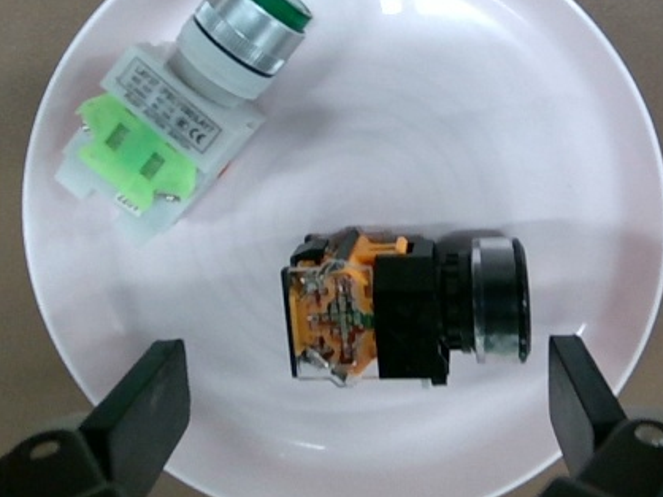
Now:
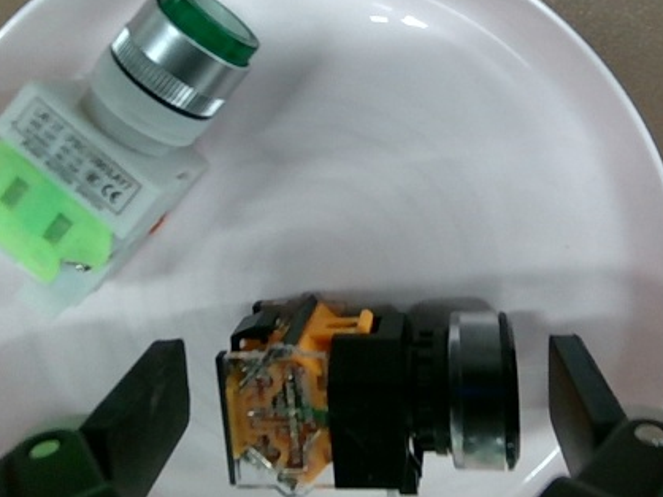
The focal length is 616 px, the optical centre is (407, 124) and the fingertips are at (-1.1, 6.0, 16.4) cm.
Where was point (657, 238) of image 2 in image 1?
[644, 184]
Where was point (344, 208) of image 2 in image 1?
[382, 154]
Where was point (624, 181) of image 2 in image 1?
[616, 130]
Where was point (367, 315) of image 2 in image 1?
[402, 240]
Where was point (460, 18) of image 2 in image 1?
out of view
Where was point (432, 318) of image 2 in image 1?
[455, 245]
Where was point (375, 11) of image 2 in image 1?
out of view
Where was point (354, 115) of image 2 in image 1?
[391, 76]
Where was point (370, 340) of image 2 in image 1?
[407, 258]
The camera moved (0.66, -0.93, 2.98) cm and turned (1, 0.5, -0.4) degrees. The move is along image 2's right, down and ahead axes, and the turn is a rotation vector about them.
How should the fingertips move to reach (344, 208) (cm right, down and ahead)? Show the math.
In image 1: (382, 154)
Lens distortion: small
Corrected for the turn = (382, 154) rotated by (-1, -0.5, 0.4) degrees = (376, 165)
Shift in y = 165 - 208 = -43 px
Pixels from centre = 165 - 124 = 41 px
Depth = (focal length * move down - pixels from centre * move ahead) / shift = (616 * (-0.93) - 41 * 2.98) / (-43) = (-572.88 - 122.18) / (-43) = -695.06 / (-43) = 16.2 cm
Right of the camera = (x - centre x) * depth / focal length = (344 - 407) * 16.2 / 616 = -1.7 cm
Down from the camera = (y - centre y) * depth / focal length = (208 - 124) * 16.2 / 616 = 2.2 cm
From the fingertips = (right, down, depth) - fingertips = (-1.7, 2.2, 16.2) - (-1.1, 6.0, 16.4) = (-0.6, -3.8, -0.2) cm
If I closed now, would that point be between the fingertips? no
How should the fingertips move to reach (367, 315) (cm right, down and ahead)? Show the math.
In image 1: (402, 240)
Lens distortion: small
Corrected for the turn = (402, 240) rotated by (-1, -0.5, 0.4) degrees = (396, 251)
Shift in y = 251 - 315 = -64 px
Pixels from centre = 251 - 124 = 127 px
Depth = (focal length * move down - pixels from centre * move ahead) / shift = (616 * (-0.93) - 127 * 2.98) / (-64) = (-572.88 - 378.46) / (-64) = -951.34 / (-64) = 14.9 cm
Right of the camera = (x - centre x) * depth / focal length = (367 - 407) * 14.9 / 616 = -1.0 cm
Down from the camera = (y - centre y) * depth / focal length = (315 - 124) * 14.9 / 616 = 4.6 cm
From the fingertips = (right, down, depth) - fingertips = (-1.0, 4.6, 14.9) - (-1.1, 6.0, 16.4) = (0.1, -1.4, -1.5) cm
If I closed now, would that point be between the fingertips? maybe
